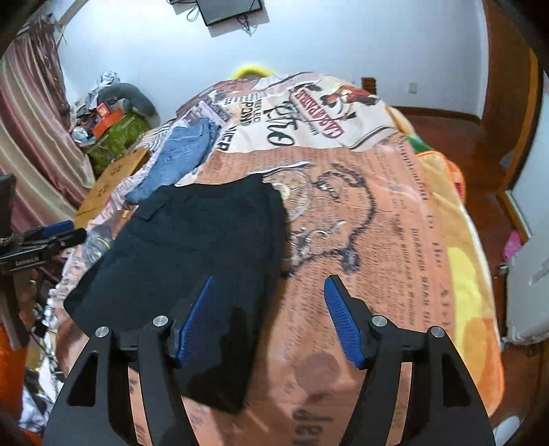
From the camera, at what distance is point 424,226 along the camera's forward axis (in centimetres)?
23.9

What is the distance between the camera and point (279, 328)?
16.4cm

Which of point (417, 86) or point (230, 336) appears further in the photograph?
point (417, 86)

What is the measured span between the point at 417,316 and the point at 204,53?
1.791 meters

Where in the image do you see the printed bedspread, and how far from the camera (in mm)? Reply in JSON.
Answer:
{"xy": [395, 213], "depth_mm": 265}

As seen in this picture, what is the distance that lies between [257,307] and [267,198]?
0.146 metres

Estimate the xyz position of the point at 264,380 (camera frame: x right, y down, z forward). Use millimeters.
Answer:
(-3, 117, 131)

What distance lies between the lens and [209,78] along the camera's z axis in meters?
1.289

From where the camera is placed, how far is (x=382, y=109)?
0.378 m

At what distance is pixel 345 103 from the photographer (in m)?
0.429

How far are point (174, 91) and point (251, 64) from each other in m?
0.672

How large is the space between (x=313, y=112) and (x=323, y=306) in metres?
0.485

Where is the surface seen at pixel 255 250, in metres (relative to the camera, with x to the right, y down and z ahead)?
(-0.012, 0.022, 0.208)

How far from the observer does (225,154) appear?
424mm

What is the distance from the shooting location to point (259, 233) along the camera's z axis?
0.226 metres

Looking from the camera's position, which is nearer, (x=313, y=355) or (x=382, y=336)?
(x=382, y=336)

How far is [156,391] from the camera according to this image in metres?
0.040

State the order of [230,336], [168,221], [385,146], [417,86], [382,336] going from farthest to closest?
[417,86] → [385,146] → [168,221] → [230,336] → [382,336]
